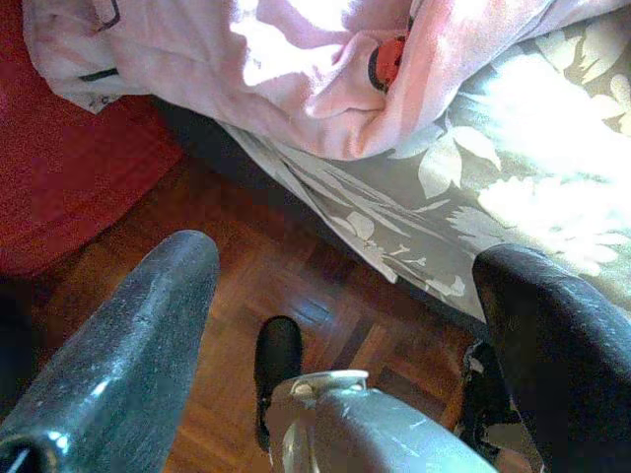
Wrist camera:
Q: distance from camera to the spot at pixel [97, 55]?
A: approximately 31.5 centimeters
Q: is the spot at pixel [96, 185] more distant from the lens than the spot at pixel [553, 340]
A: yes
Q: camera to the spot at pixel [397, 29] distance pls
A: approximately 21.5 centimeters
